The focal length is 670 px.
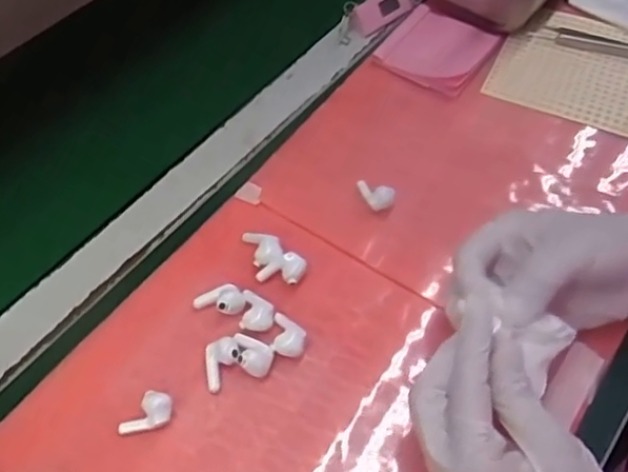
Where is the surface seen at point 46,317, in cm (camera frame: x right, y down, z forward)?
(-16.7, 5.1, 41.8)

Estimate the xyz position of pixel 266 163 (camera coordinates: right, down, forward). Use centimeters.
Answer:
(-3.4, -5.2, 48.0)

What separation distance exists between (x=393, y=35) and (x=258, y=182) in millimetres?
187

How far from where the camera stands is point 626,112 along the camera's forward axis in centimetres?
50.5

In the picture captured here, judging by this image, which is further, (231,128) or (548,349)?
(231,128)

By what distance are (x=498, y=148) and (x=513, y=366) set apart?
21.2cm

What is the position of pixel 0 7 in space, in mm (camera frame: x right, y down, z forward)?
(-240, -174, 513)

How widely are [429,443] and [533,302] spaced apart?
0.09 m

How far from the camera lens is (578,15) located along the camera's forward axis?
1.843 ft

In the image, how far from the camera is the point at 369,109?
503 mm

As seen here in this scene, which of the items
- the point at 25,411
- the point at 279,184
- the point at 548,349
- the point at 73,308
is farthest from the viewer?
the point at 279,184

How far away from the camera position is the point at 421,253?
44.3cm

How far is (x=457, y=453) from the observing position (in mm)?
297

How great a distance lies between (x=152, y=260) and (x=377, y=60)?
0.24 m

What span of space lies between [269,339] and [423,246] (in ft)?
0.41

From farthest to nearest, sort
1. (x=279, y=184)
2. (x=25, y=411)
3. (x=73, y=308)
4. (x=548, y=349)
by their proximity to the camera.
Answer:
(x=279, y=184)
(x=73, y=308)
(x=25, y=411)
(x=548, y=349)

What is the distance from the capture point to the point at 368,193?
1.478ft

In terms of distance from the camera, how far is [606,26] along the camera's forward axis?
55.9 cm

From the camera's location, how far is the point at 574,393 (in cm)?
38.3

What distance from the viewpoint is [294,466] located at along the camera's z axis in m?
0.36

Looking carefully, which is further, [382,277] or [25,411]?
[382,277]

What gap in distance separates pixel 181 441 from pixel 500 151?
0.993 ft

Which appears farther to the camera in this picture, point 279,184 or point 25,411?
point 279,184
